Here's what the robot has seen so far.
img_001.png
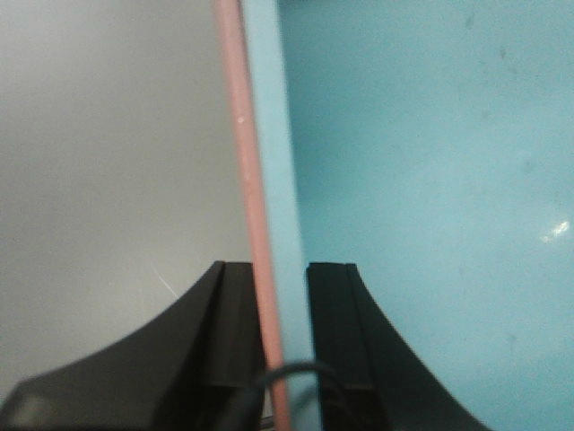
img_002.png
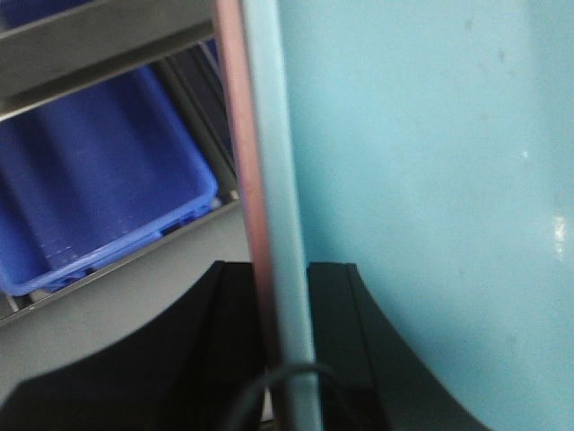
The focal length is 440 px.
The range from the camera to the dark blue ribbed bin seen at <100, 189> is 31.2 inches.
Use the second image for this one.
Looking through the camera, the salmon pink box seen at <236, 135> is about 3.7 inches away.
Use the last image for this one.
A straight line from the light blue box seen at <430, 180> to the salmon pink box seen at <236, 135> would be 3.9 inches long.
